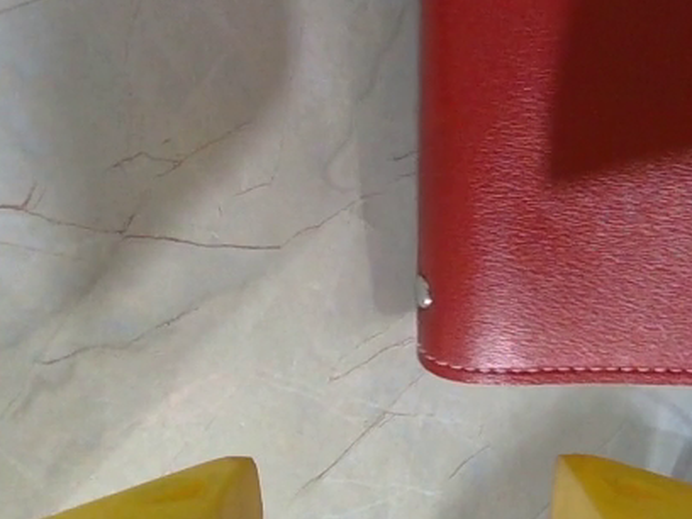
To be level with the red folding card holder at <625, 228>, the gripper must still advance 0.036 m.
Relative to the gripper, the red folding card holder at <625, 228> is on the right.
